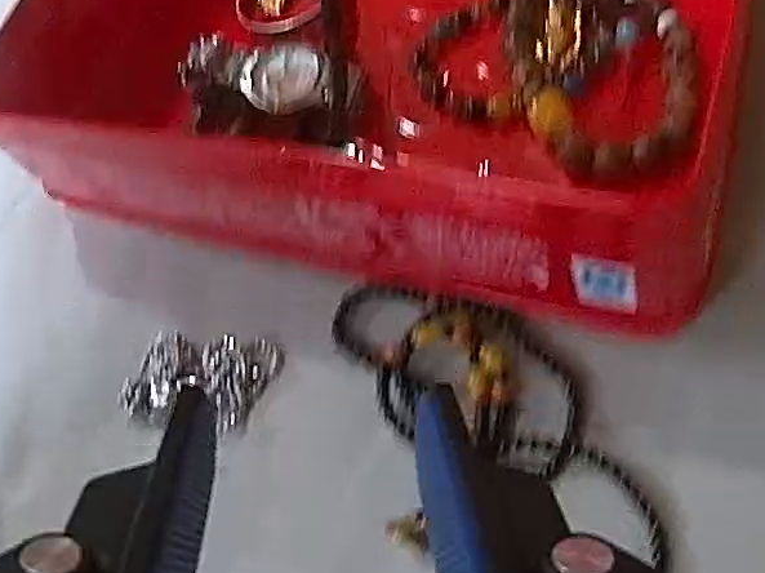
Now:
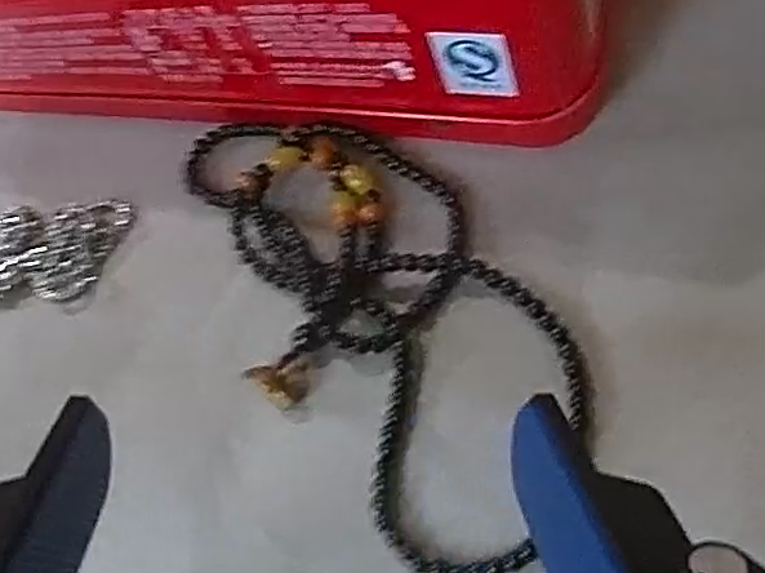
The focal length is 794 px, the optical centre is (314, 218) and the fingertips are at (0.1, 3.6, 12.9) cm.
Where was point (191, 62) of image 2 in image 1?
[338, 224]
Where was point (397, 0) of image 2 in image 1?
[543, 228]
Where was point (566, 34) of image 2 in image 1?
[687, 259]
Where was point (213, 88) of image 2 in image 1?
[358, 249]
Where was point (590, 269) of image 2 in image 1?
[685, 459]
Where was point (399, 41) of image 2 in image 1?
[540, 254]
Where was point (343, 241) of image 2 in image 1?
[476, 414]
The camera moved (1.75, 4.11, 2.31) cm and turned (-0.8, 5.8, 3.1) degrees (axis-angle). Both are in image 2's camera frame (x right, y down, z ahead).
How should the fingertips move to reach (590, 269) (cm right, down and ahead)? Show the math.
Match in image 1: (685, 459)
Lens distortion: too large to triangulate
Depth by eye ≈ 15.7 cm
Right of the camera ≈ 5.7 cm
Down from the camera ≈ 1.1 cm
Offset = (right, down, depth) - fingertips = (5.7, 1.1, 15.7) - (0.1, 3.6, 12.9) = (5.6, -2.5, 2.8) cm
If I closed now, would that point be between the fingertips? no
